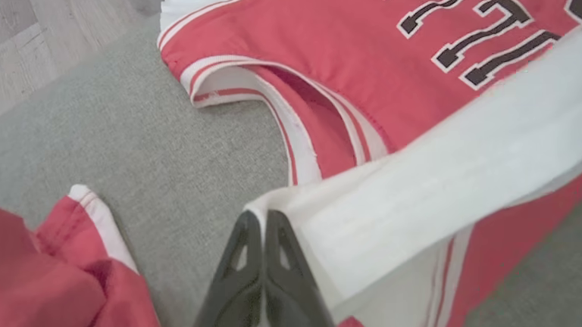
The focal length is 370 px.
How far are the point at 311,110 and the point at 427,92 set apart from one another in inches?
2.37

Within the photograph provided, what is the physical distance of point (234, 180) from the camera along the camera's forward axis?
0.196m

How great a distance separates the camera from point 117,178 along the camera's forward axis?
0.692 ft

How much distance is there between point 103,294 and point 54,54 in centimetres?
90.6

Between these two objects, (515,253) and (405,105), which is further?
(405,105)

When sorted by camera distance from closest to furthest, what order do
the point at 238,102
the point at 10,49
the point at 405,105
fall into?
the point at 405,105 < the point at 238,102 < the point at 10,49

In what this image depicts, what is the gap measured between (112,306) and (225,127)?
0.115 m

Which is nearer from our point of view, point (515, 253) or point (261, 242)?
point (261, 242)

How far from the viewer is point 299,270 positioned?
3.24 inches

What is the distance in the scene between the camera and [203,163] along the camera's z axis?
0.672 feet

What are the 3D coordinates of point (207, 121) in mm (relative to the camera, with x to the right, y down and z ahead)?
(-50, -25, 219)

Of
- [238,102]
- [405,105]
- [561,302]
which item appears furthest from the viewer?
[238,102]

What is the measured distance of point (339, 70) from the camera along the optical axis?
21.2 cm

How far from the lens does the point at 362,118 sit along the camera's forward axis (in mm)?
188

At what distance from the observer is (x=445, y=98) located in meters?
0.193

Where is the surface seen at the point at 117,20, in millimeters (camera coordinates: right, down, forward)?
(-407, -339, 861)

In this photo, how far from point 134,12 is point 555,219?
930mm

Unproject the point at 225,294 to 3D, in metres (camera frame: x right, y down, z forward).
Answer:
(-0.013, 0.027, 0.073)

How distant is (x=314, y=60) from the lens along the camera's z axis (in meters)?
0.219

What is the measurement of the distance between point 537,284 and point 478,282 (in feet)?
0.093

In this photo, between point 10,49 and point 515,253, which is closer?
point 515,253

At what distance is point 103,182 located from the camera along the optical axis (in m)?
0.211
